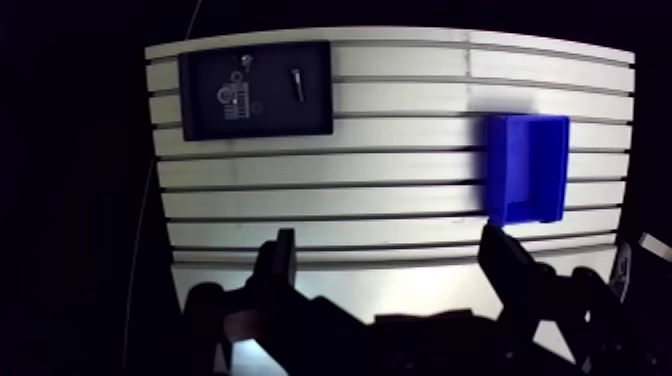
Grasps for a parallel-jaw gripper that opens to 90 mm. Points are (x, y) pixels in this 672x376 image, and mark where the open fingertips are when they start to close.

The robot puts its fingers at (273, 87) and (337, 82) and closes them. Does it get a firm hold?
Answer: Yes

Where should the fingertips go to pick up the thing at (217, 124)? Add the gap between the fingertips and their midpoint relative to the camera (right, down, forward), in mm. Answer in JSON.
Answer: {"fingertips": [[211, 98], [271, 91]], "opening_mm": 89, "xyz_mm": [-112, -135, 517]}

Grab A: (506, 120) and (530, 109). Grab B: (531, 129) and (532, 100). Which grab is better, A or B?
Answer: B

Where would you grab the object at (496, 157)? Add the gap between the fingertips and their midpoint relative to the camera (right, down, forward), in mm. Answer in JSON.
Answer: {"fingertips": [[484, 148], [511, 173]], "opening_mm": 57, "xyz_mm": [242, -42, 486]}

